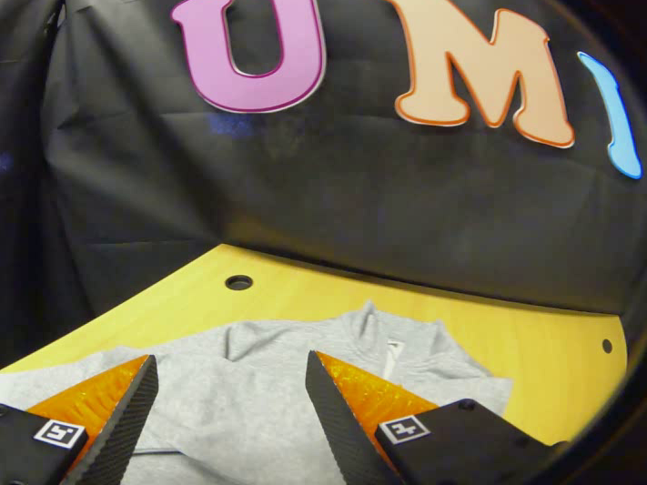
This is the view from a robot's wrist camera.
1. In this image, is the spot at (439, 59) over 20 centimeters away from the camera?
yes
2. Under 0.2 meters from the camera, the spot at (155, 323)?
no
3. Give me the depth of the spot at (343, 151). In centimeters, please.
48.2 centimeters
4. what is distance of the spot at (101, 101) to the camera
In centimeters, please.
46.0 centimeters
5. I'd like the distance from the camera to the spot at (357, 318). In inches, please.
16.9 inches
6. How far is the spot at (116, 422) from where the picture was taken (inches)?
2.5 inches
